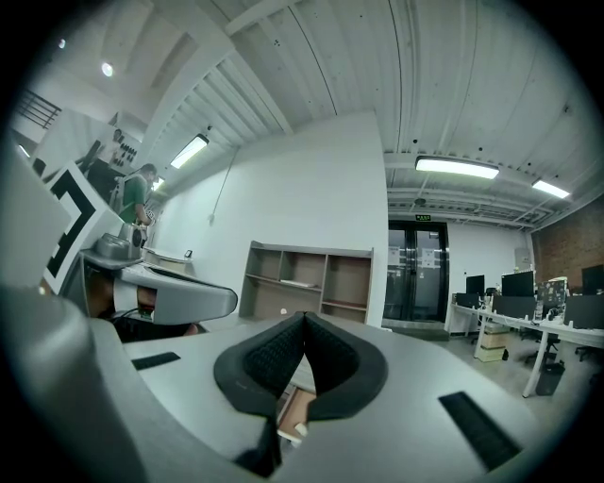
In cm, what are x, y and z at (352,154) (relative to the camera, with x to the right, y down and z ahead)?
(41.4, -76.0, 108.5)

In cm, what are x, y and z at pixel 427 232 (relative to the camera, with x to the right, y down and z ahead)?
(311.8, -24.6, 297.9)

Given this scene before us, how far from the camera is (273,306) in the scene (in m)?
1.017

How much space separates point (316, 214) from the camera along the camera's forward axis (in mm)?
1065

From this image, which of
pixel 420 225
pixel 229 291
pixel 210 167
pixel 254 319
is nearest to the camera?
pixel 229 291

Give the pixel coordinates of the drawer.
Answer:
(293, 405)

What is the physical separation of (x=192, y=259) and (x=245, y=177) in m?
1.288

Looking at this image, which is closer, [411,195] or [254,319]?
[254,319]

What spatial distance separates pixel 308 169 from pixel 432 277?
3713 millimetres

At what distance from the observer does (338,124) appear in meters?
1.252

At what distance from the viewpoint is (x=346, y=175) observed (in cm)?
105.0

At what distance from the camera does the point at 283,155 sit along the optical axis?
4.644 feet

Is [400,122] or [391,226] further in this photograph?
[391,226]

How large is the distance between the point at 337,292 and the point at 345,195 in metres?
0.690

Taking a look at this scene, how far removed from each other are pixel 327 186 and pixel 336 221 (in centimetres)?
32.2

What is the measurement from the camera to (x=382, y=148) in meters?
1.664

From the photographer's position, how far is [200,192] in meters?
2.044

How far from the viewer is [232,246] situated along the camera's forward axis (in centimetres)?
135.1
